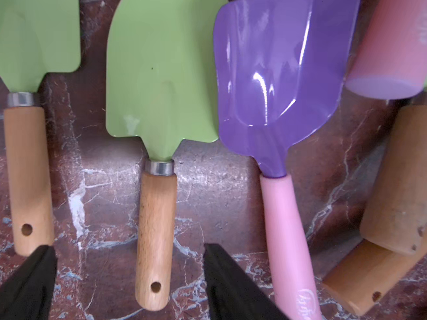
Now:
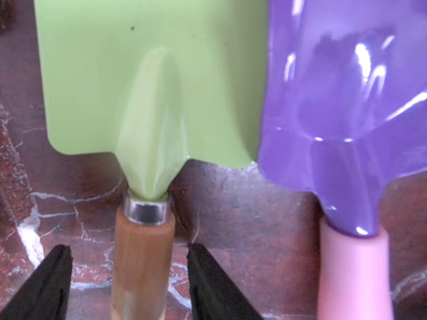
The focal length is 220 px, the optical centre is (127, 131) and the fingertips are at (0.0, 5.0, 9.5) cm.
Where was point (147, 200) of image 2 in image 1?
[161, 161]
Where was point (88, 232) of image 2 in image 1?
[118, 198]
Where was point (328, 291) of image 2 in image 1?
[267, 216]
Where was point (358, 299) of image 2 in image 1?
[281, 216]
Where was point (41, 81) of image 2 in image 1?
[104, 94]
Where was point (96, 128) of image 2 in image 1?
[132, 121]
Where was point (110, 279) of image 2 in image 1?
[131, 235]
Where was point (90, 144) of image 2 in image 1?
[128, 130]
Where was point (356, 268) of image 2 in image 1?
[277, 197]
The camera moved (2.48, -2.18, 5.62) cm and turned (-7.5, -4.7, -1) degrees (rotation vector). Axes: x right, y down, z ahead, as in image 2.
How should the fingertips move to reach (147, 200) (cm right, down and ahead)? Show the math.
Same point in image 1: (161, 161)
Lens distortion: small
Corrected for the turn = (161, 161) rotated by (7.5, 4.7, 1) degrees = (179, 133)
Disparity in y = 133 - 200 = -67 px
Pixels from centre = 133 - 131 = 2 px
Depth = (focal length * move down - pixels from centre * move ahead) / disparity = (220 * (-2.18) - 2 * 5.62) / (-67) = (-479.6 - 11.24) / (-67) = -490.84 / (-67) = 7.3 cm
Right of the camera = (x - centre x) * depth / focal length = (147 - 127) * 7.3 / 220 = 0.7 cm
Down from the camera = (y - centre y) * depth / focal length = (200 - 131) * 7.3 / 220 = 2.3 cm
From the fingertips = (right, down, depth) - fingertips = (0.7, 2.3, 7.3) - (0.0, 5.0, 9.5) = (0.7, -2.7, -2.2) cm
Between the fingers? no
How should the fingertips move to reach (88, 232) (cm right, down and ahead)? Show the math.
Same point in image 1: (118, 198)
Lens distortion: small
Corrected for the turn = (118, 198) rotated by (7.5, 4.7, 1) degrees = (135, 168)
Disparity in y = 168 - 232 = -64 px
Pixels from centre = 168 - 131 = 37 px
Depth = (focal length * move down - pixels from centre * move ahead) / disparity = (220 * (-2.18) - 37 * 5.62) / (-64) = (-479.6 - 207.94) / (-64) = -687.54 / (-64) = 10.7 cm
Right of the camera ≈ -1.9 cm
Down from the camera ≈ 4.7 cm
From the fingertips = (right, down, depth) - fingertips = (-1.9, 4.7, 10.7) - (0.0, 5.0, 9.5) = (-1.9, -0.3, 1.2) cm
Between the fingers? maybe
